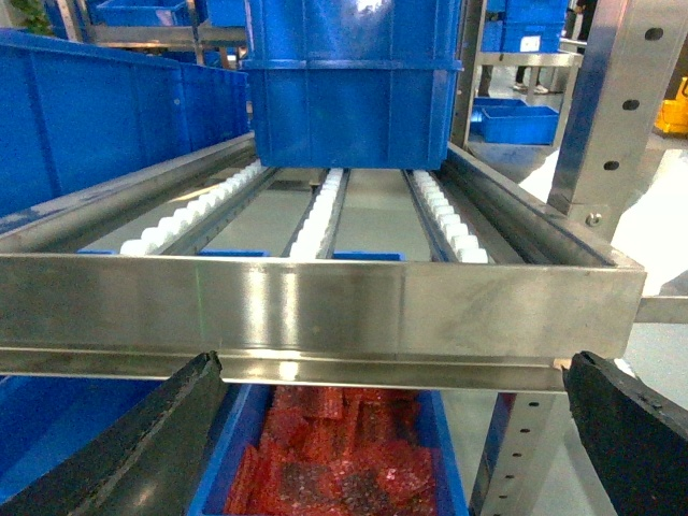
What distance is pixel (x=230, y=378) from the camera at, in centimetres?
I'd say 32.0 cm.

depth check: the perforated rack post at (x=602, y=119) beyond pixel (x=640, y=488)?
yes

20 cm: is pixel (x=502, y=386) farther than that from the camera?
yes

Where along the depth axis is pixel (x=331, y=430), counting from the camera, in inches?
30.5 in, roughly.

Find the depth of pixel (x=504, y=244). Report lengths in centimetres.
Its depth is about 48.3 cm.

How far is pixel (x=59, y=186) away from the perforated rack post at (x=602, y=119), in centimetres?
approx 53.0 cm

